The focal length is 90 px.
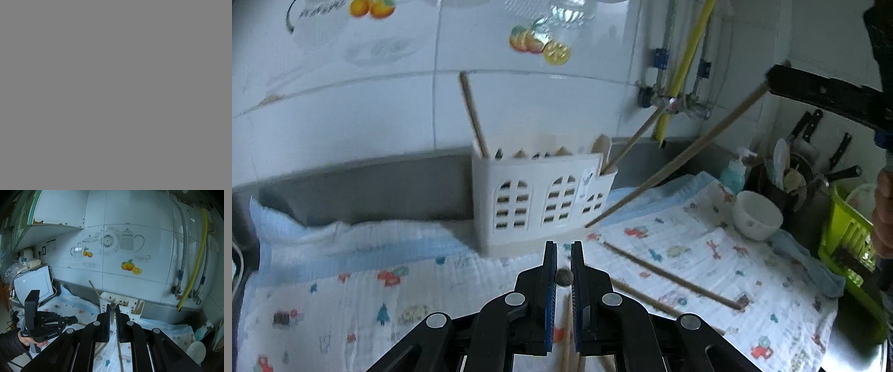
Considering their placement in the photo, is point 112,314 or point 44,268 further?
point 44,268

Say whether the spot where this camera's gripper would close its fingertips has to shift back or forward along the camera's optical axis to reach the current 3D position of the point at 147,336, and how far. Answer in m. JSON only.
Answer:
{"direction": "back", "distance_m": 0.064}

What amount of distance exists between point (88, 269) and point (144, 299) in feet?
1.161

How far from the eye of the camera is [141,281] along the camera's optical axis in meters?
0.398

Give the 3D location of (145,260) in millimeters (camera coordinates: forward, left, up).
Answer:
(354, -150, 110)

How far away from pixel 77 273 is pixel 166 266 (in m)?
0.498

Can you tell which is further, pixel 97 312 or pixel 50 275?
pixel 50 275

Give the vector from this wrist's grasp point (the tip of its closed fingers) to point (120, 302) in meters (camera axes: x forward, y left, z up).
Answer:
(0.270, -0.041, -0.047)

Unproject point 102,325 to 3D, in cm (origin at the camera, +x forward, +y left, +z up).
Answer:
(7.9, 0.9, -4.0)

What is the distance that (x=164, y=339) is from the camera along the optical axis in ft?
0.170

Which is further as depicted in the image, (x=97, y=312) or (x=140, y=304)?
(x=97, y=312)

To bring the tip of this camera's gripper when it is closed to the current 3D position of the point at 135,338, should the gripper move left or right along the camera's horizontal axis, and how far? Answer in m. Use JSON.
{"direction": "right", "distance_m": 0.018}

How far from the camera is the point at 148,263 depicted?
1.162 ft

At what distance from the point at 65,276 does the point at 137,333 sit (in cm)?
63.6

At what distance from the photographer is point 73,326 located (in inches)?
14.48

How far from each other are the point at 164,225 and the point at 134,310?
41.6cm

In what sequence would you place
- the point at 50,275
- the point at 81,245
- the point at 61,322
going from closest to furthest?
the point at 61,322, the point at 81,245, the point at 50,275

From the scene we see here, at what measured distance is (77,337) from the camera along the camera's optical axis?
0.213ft

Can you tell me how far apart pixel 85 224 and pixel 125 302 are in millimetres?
462

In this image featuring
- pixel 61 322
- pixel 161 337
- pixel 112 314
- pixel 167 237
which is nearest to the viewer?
pixel 161 337

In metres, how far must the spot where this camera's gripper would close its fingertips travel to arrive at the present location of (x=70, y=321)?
0.160

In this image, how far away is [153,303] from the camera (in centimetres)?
39.8

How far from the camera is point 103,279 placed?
46.7 centimetres

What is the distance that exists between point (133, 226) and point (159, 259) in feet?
0.622

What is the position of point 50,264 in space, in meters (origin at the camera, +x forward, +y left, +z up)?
(0.604, 0.541, 0.186)

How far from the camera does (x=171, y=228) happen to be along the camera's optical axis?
248 millimetres

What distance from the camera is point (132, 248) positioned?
354 mm
